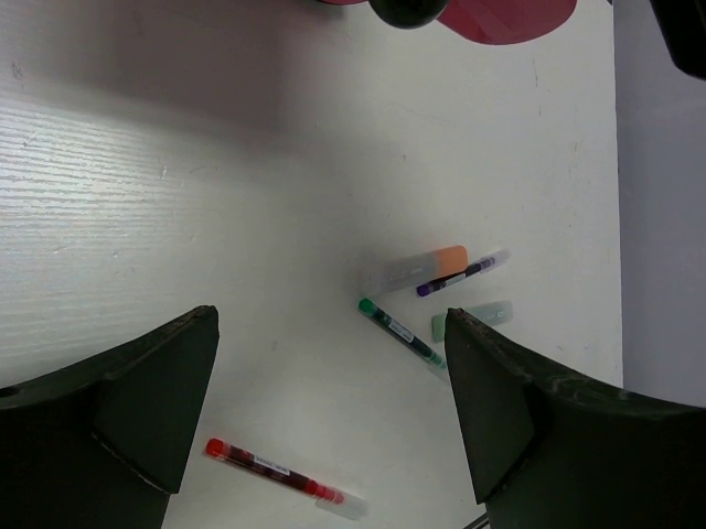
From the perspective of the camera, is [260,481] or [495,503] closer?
[495,503]

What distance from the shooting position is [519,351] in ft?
0.334

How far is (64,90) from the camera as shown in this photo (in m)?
0.204

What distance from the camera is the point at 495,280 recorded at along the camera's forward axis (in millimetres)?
447

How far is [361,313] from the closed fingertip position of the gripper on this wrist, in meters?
0.177

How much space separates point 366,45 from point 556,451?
1.086ft

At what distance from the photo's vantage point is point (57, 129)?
0.202 m

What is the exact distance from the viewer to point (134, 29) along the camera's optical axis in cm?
22.4

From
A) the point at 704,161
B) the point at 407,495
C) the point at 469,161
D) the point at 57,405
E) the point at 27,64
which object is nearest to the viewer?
the point at 57,405

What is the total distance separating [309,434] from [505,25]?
0.862 feet

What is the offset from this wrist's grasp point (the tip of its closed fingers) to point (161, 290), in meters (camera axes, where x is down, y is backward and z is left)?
(-0.005, -0.082, 0.093)

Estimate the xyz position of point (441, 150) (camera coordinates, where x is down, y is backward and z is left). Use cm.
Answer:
(-10.7, -39.1, -8.8)

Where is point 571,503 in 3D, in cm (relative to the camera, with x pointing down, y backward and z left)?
(3.8, -6.8, -3.6)

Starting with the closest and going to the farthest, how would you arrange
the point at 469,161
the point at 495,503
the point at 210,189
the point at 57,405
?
the point at 57,405
the point at 495,503
the point at 210,189
the point at 469,161

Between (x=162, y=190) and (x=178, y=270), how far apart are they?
4.4 centimetres

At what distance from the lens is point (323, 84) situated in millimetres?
304

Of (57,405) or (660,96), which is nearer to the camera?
(57,405)

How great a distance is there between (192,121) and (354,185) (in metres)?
0.124

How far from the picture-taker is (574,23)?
22.97 inches

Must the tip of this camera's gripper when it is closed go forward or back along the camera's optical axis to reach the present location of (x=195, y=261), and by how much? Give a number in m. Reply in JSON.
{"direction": "forward", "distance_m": 0.095}

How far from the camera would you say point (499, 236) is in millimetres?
452

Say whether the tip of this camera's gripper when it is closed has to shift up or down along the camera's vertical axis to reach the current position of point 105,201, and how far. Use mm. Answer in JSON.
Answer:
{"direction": "up", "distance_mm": 50}

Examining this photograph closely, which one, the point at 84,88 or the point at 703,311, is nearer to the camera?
the point at 84,88

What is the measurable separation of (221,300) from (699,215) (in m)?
0.738

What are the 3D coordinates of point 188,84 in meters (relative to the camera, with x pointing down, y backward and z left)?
(-0.104, -0.242, 0.088)

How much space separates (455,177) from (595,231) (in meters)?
0.348

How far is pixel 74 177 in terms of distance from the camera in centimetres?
20.6
